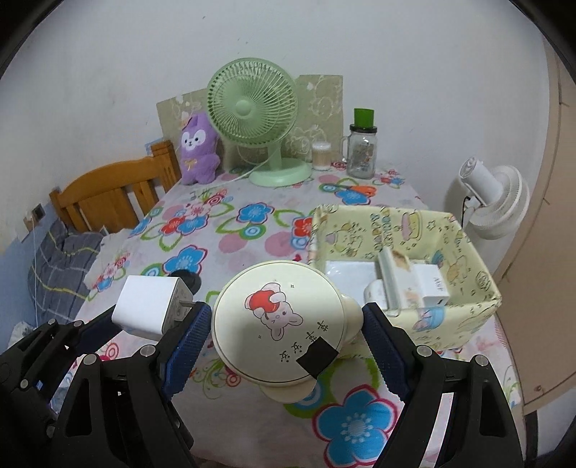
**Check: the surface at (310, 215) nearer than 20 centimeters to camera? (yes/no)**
no

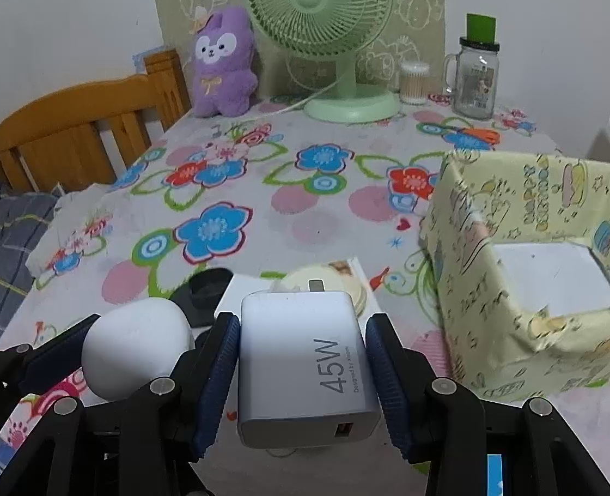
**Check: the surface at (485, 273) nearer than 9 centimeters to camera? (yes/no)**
no

